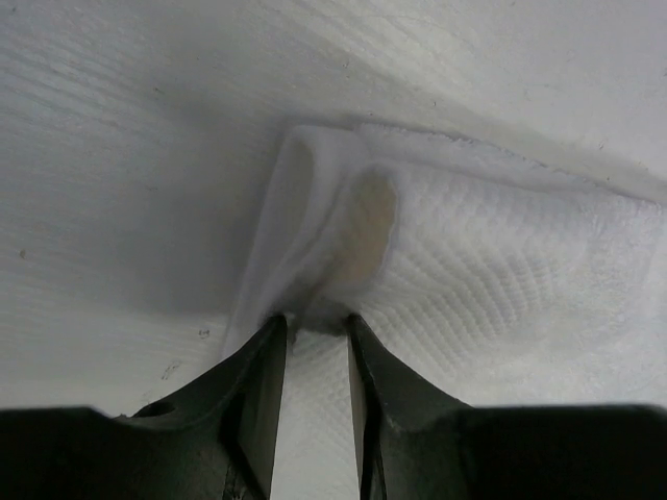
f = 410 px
Operator: Operator question: is the towel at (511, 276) on the right of the gripper? True or false?
Robot: true
Operator: Tell me the along-axis distance from the gripper's tips to the towel. (Unit: cm)
Robot: ~1.9 centimetres
